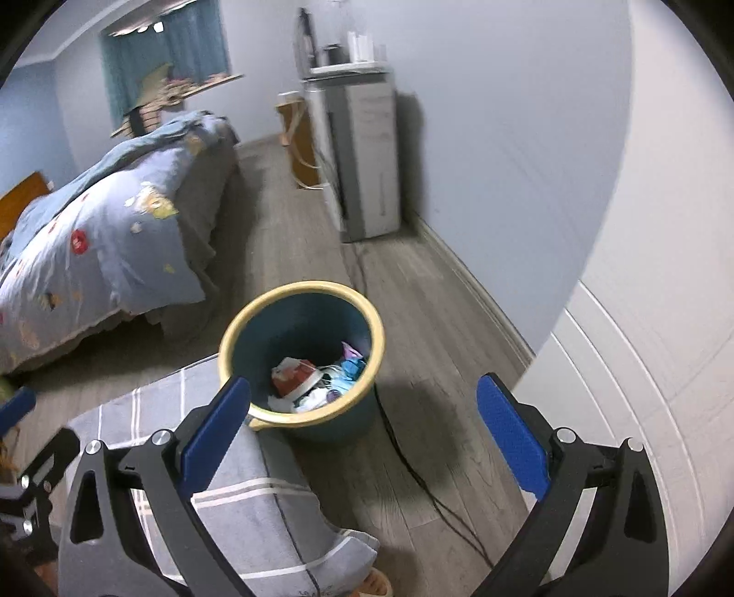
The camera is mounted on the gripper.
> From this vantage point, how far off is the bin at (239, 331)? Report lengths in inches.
Around 17.3 inches.
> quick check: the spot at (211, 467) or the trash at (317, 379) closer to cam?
The spot at (211, 467).
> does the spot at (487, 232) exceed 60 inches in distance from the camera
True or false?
False.
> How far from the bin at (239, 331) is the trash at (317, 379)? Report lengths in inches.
Around 7.2 inches.
